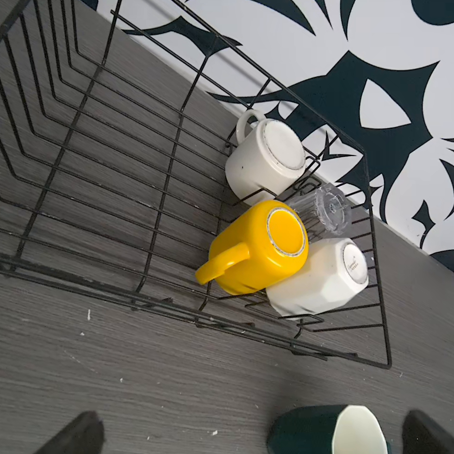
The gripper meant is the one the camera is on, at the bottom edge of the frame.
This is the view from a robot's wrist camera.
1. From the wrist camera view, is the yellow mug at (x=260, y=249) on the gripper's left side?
No.
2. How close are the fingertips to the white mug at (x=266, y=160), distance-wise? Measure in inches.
Around 12.5 inches to the white mug at (x=266, y=160).
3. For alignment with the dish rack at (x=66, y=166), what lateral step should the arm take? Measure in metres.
Should be 0.191 metres left.
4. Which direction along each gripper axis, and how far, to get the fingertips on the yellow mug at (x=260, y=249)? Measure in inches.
It's 0.5 inches right, 1.6 inches down and 8.0 inches forward.
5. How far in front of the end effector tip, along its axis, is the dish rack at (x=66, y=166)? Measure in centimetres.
About 27.1 centimetres.
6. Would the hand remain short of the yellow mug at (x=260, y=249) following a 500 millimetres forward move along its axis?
No.
